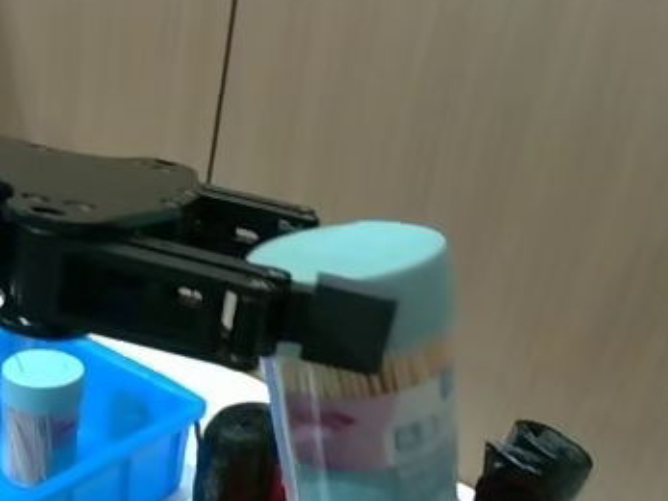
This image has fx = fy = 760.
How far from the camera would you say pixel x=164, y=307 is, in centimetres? 14.8 centimetres
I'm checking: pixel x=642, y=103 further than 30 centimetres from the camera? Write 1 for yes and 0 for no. 1
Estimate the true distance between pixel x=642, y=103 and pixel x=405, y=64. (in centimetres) 18.1 centimetres
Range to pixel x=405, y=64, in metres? 0.593 metres
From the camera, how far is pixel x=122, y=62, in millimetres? 745 millimetres
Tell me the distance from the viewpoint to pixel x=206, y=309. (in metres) 0.147 metres
